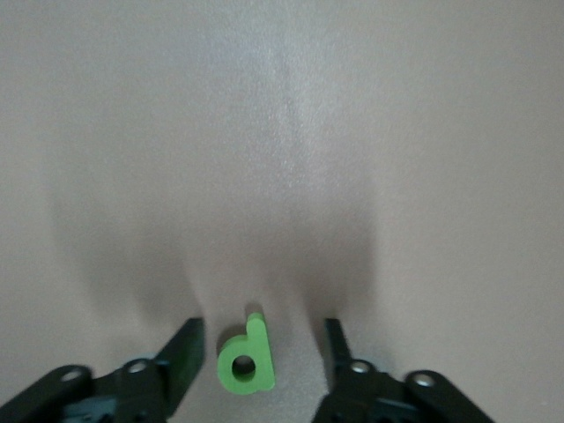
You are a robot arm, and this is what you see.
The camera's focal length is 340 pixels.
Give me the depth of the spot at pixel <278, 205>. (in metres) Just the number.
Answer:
0.153
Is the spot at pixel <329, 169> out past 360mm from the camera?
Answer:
No
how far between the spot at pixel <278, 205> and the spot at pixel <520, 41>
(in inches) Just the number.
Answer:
5.2
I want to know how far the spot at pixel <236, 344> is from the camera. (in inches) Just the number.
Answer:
5.8
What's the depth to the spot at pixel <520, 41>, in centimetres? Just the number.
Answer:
15.3
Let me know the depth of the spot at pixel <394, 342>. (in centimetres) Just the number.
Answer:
15.6
